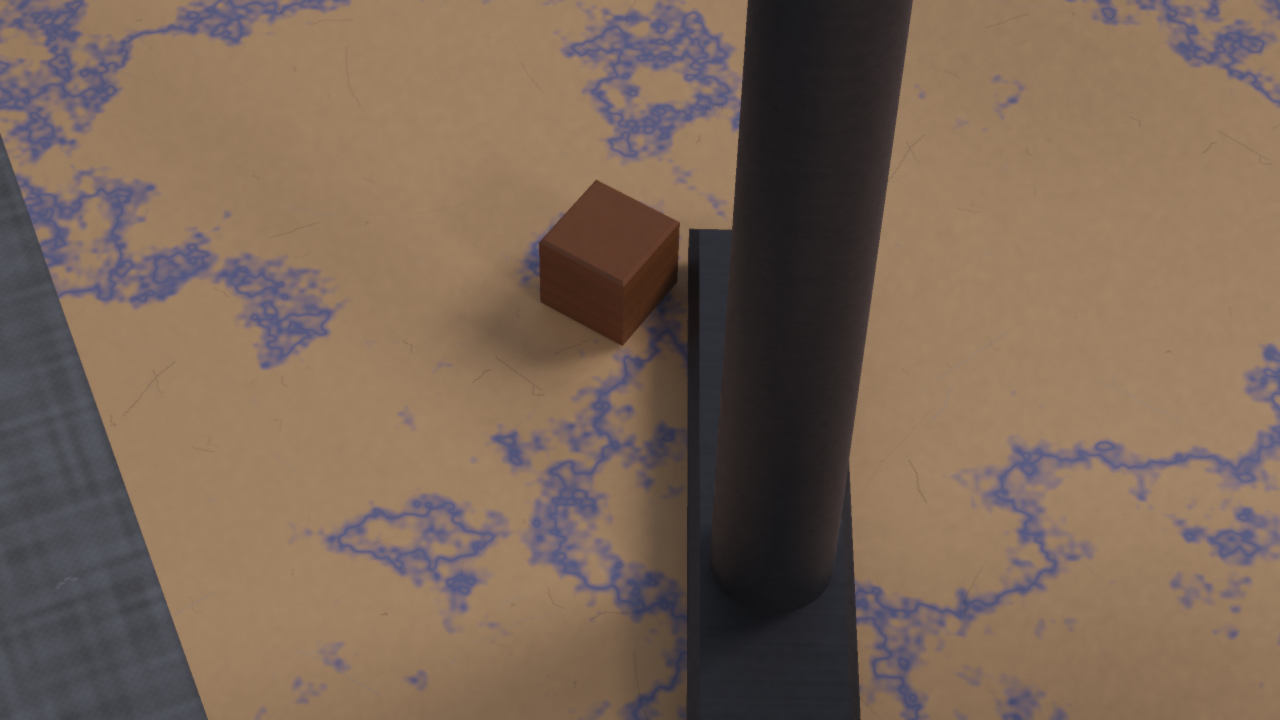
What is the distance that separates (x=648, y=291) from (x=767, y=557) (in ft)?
0.267

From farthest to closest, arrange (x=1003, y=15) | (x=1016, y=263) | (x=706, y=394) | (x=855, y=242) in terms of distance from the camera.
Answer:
(x=1003, y=15) → (x=1016, y=263) → (x=706, y=394) → (x=855, y=242)

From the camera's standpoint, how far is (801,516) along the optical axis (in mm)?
434

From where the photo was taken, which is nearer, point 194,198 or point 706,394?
point 706,394

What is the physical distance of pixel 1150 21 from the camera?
1.861 feet

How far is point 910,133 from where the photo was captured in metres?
0.546

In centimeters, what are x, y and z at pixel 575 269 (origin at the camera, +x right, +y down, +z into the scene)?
(-1.3, -1.8, 49.9)

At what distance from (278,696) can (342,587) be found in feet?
0.082

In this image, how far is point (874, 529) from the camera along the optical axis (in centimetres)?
48.4

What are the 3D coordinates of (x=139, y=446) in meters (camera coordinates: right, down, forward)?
(-0.096, 0.017, 0.493)

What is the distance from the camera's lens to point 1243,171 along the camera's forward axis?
0.541 metres

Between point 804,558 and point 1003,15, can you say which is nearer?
point 804,558

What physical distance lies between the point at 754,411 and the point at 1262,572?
0.399 ft

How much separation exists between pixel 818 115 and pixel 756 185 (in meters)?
0.021

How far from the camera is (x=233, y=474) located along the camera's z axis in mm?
489

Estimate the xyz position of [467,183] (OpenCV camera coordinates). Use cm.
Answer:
(-3.6, -3.7, 53.5)

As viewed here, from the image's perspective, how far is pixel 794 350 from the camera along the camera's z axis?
398 mm

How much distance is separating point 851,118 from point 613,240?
0.484 feet

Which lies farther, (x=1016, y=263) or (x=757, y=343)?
(x=1016, y=263)

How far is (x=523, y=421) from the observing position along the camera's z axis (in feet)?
1.633

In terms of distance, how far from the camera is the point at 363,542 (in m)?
0.480

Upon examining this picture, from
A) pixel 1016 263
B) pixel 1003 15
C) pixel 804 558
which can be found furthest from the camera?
pixel 1003 15

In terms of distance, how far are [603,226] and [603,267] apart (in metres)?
0.010
